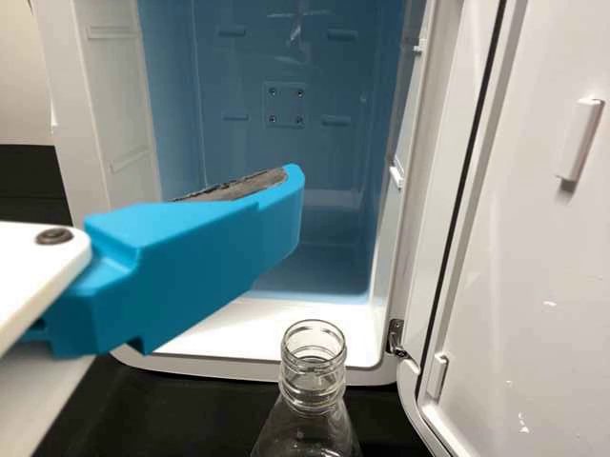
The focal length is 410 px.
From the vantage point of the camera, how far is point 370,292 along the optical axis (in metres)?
0.417

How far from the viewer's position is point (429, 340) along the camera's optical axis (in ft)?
0.964

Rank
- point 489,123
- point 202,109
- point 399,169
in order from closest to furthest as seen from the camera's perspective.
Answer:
1. point 489,123
2. point 399,169
3. point 202,109

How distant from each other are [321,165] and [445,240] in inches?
8.63

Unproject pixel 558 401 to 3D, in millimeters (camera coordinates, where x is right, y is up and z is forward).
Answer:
(125, -87, 209)

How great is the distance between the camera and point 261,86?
0.426 m

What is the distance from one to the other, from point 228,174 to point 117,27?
0.604 feet

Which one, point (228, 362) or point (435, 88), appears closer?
point (435, 88)

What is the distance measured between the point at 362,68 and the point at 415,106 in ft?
0.538

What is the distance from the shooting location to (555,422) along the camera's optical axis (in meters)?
0.211

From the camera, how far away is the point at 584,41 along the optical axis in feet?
0.585

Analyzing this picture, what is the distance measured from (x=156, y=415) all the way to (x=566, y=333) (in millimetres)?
313

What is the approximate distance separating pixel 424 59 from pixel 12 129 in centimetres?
74.6

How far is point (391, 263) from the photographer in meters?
0.314

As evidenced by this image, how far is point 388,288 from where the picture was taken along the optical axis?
0.324 meters

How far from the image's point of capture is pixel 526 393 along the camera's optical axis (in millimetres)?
227

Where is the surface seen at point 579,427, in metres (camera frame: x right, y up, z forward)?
(0.130, -0.095, 0.199)

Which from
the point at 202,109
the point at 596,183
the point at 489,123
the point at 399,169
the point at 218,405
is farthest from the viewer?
the point at 202,109

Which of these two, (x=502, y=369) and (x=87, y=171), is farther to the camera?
(x=87, y=171)

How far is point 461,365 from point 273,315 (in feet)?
0.652

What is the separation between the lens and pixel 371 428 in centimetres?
34.0

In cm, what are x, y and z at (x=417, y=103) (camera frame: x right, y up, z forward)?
(7.1, 7.8, 26.2)
